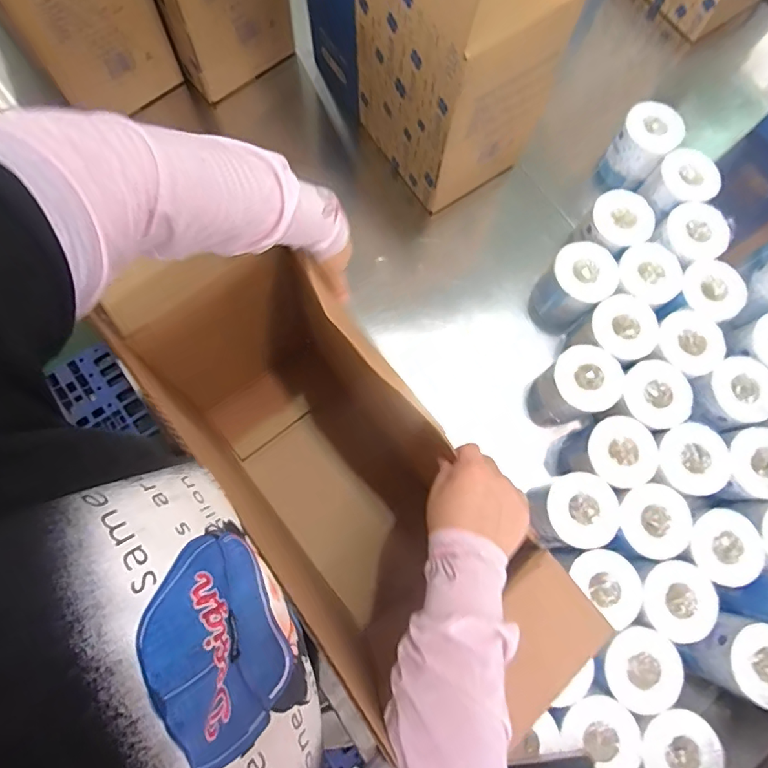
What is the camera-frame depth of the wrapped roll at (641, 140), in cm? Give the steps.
Edges: (673, 108), (599, 183)
Actual size across the line of sight ≈ 19.1 cm
Size in pixels = √((673 − 599)² + (183 − 108)²) = 105 px
Focal length ≈ 490 px
Distance from the camera = focal length × actual size / size in pixels = 490 × 19.1 / 105 = 89.1 cm
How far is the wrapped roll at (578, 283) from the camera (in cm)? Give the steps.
Edges: (529, 316), (610, 252)
Actual size across the line of sight ≈ 17.2 cm
Size in pixels = √((610 − 529)² + (316 − 252)²) = 103 px
Distance from the camera = focal length × actual size / size in pixels = 490 × 17.2 / 103 = 81.8 cm
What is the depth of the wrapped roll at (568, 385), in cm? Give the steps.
Edges: (527, 389), (622, 389)
Actual size across the line of sight ≈ 15.0 cm
Size in pixels = 622 − 527 = 95 px
Distance from the camera = focal length × actual size / size in pixels = 490 × 15.0 / 95 = 77.4 cm
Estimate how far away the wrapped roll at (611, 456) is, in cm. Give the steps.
Edges: (551, 452), (658, 452)
Actual size across the line of sight ≈ 16.3 cm
Size in pixels = 658 − 551 = 107 px
Distance from the camera = focal length × actual size / size in pixels = 490 × 16.3 / 107 = 74.6 cm
